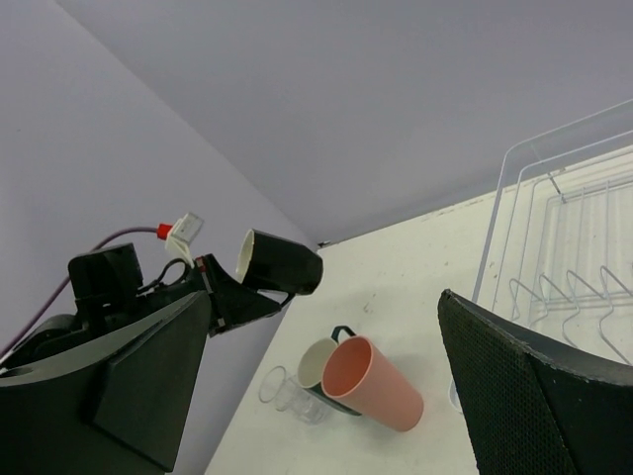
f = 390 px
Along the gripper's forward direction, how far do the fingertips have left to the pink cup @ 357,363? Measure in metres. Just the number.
0.135
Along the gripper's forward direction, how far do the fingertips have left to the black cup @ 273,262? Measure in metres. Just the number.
0.229
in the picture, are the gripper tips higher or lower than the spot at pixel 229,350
higher
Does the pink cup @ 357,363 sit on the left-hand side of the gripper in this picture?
nope
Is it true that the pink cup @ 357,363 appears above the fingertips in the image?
nope
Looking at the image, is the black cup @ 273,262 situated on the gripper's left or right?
left
